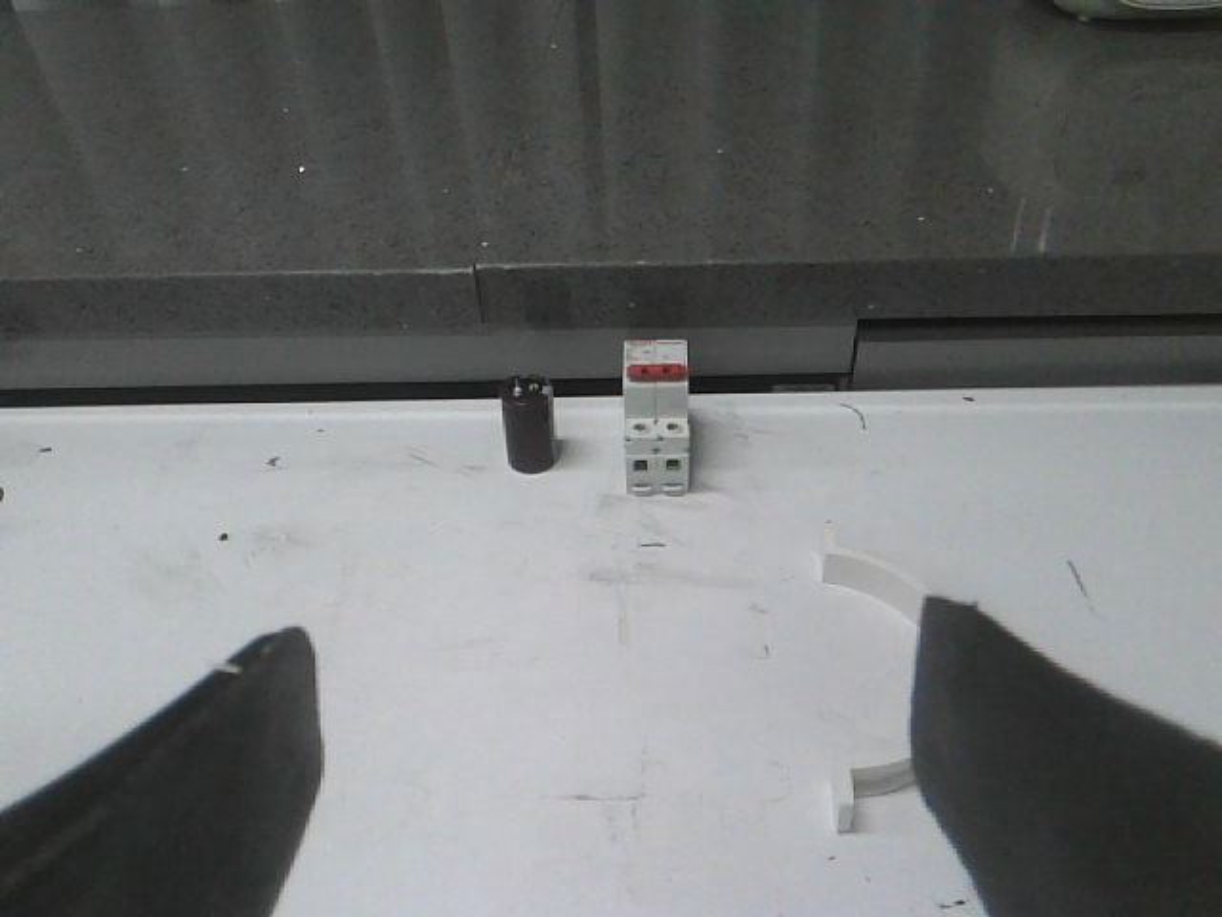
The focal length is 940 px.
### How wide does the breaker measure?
3.4 cm

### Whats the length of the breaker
8.4 cm

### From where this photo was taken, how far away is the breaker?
50.5 cm

